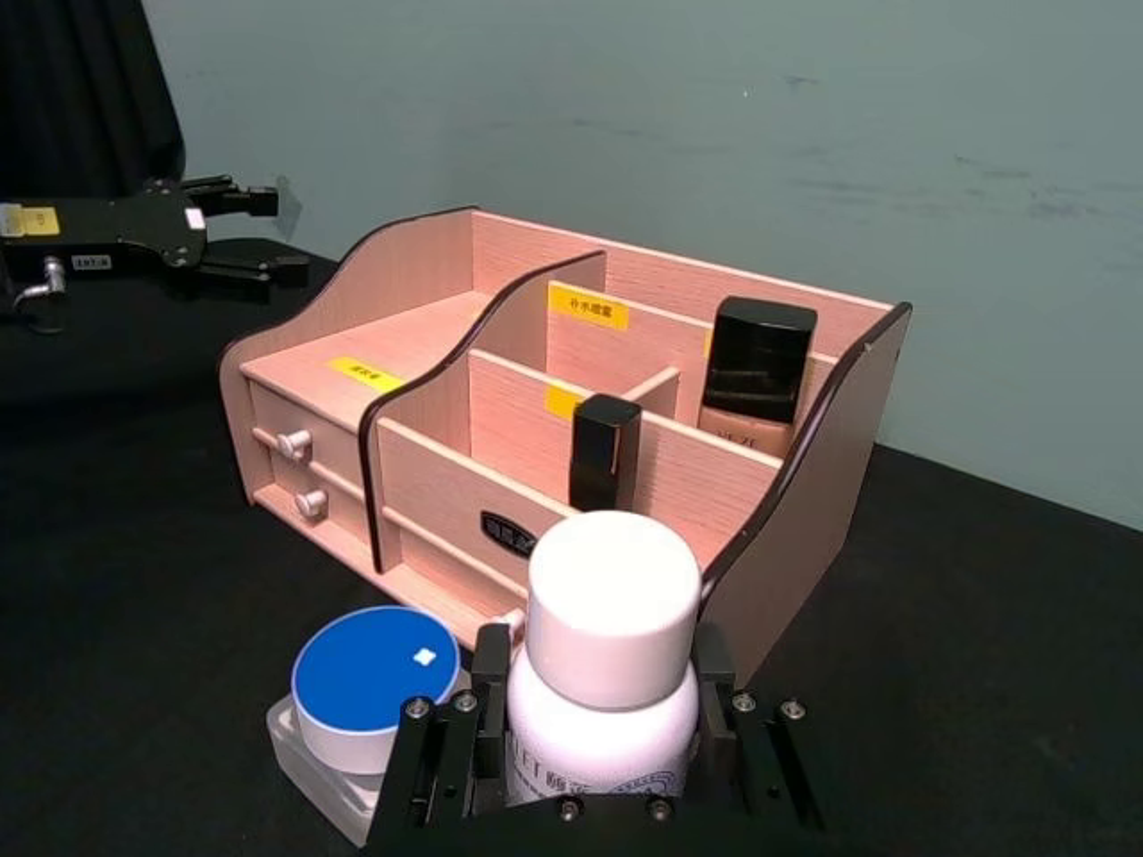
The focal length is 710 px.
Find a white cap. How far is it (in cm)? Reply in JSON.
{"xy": [613, 575], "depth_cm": 13.6}
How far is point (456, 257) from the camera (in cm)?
45.7
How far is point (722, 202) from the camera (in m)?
0.505
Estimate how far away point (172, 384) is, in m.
0.521
